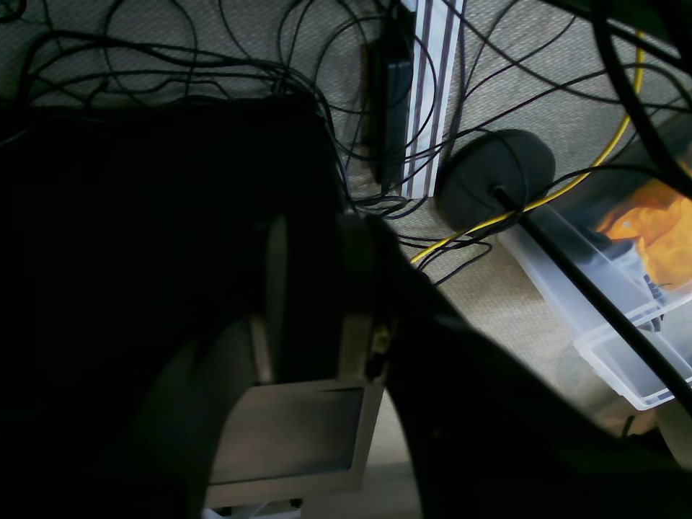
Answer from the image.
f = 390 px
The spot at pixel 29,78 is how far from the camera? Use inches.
19.7in
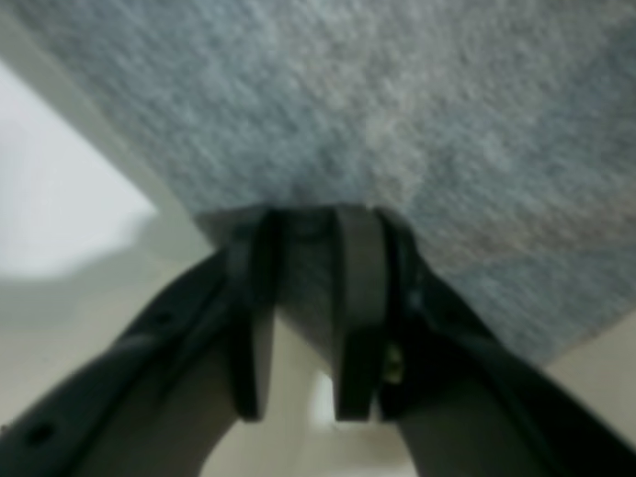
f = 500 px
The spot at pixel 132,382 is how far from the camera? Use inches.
2.4in
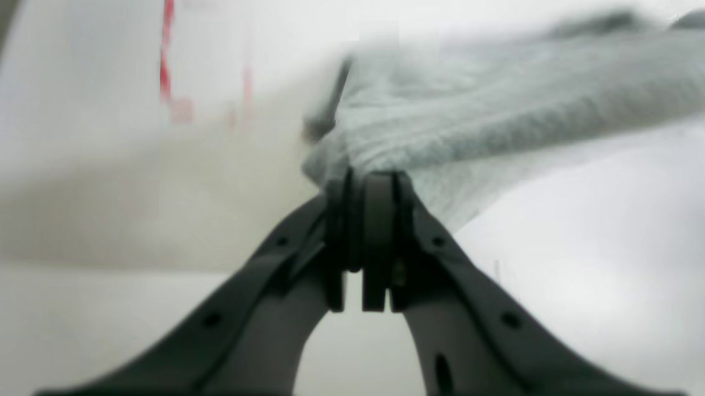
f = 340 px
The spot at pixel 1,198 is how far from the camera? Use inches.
10.9in
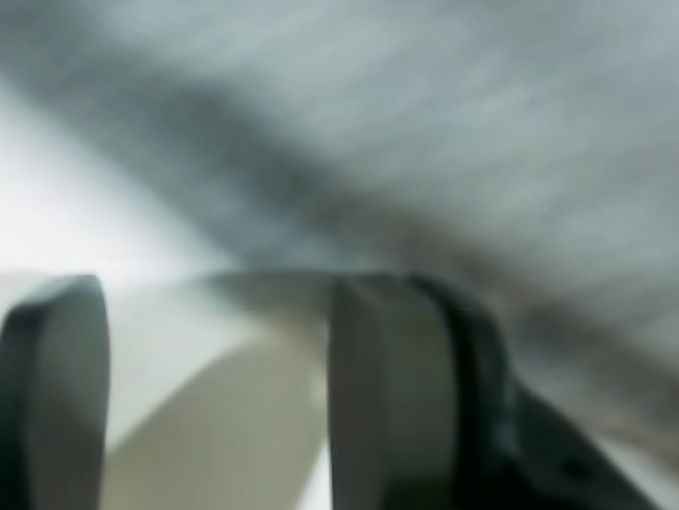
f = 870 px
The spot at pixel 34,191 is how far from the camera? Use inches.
4.6in
